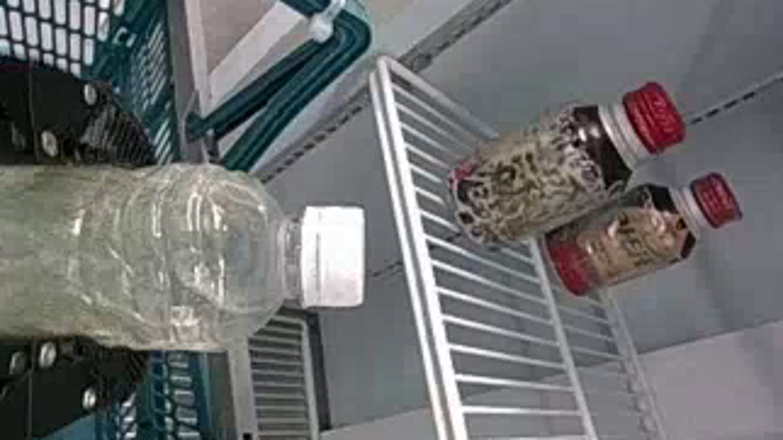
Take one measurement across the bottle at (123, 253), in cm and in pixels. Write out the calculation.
True span ~ 5.1 cm
Edges: (122, 343), (124, 171)
Span in pixels = sqrt((124 - 122)**2 + (343 - 171)**2) = 172 px
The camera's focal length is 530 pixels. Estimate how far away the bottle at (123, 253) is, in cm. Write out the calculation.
Distance = focal length * true span / span in pixels = 530 * 5.1 / 172 = 15.7 cm
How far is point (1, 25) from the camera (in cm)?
32.6
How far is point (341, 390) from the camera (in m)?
0.808
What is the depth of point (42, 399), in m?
0.134
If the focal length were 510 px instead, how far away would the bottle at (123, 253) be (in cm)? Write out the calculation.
Distance = focal length * true span / span in pixels = 510 * 5.1 / 172 = 15.1 cm
